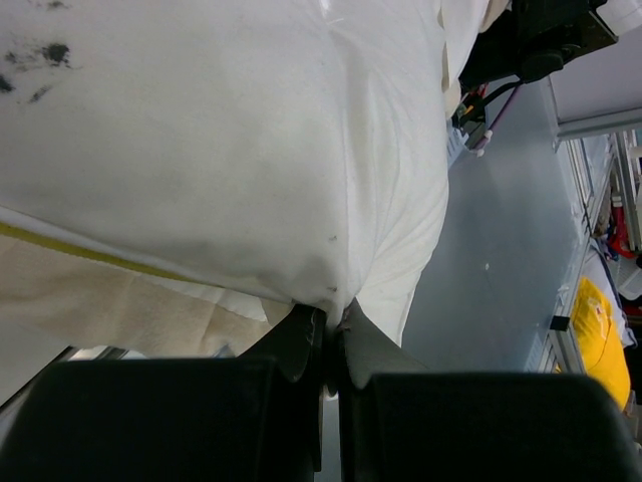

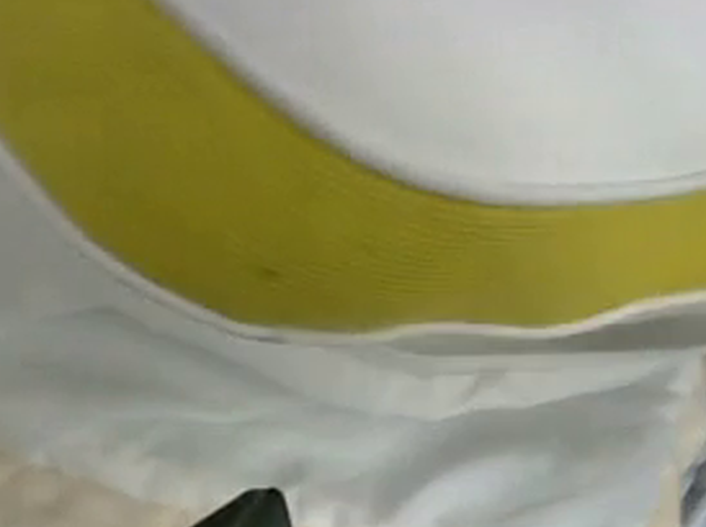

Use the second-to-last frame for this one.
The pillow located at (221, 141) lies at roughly 10.9 cm from the camera.
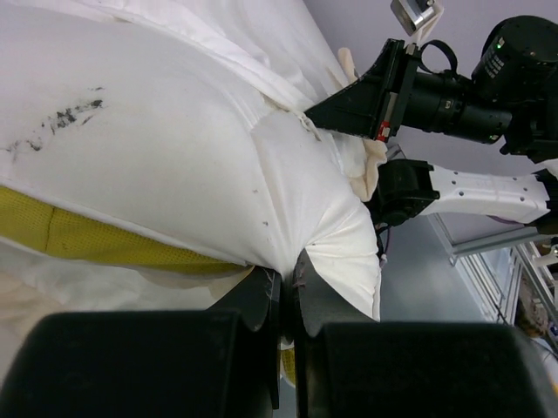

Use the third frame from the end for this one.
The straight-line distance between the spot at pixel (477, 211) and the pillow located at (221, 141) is 41.9 cm.
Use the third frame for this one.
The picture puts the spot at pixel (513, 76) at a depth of 28.8 cm.
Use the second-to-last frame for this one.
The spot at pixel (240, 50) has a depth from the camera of 17.1 cm.
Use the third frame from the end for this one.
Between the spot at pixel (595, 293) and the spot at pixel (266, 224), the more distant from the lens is the spot at pixel (595, 293).
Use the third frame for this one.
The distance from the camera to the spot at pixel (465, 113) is 33.4 cm.
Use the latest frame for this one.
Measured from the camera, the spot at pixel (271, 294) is 9.3 cm away.
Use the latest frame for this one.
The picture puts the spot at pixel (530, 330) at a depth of 143.3 cm.
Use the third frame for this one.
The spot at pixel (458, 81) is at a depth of 33.4 cm.
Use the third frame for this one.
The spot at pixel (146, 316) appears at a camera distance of 3.4 cm.
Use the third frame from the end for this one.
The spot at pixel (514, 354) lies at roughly 54.3 cm from the camera.
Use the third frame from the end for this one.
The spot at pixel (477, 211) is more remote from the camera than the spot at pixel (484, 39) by 10.0 cm.
